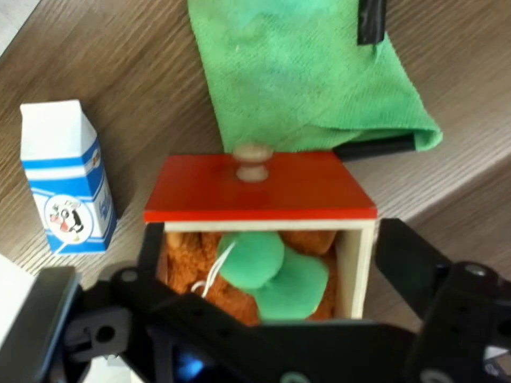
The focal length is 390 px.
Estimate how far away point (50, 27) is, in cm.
24.2
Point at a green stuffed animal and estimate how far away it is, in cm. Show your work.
Position in the image: (260, 271)
Opposite edges: (218, 245), (317, 306)
Size in pixels = sqrt((317 - 218)^2 + (306 - 245)^2) = 116 px
Physical size ≈ 6.8 cm
Depth = focal length * physical size / size in pixels = 390 * 6.8 / 116 = 22.9 cm
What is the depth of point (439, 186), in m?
0.28
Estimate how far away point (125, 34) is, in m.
0.24
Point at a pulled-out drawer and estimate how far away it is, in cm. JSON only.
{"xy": [314, 183], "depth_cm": 21.7}
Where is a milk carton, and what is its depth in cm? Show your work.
Position in the image: (71, 183)
Opposite edges: (49, 102), (82, 253)
Size in pixels = sqrt((82 - 49)^2 + (253 - 102)^2) = 155 px
Physical size ≈ 10.4 cm
Depth = focal length * physical size / size in pixels = 390 * 10.4 / 155 = 26.2 cm
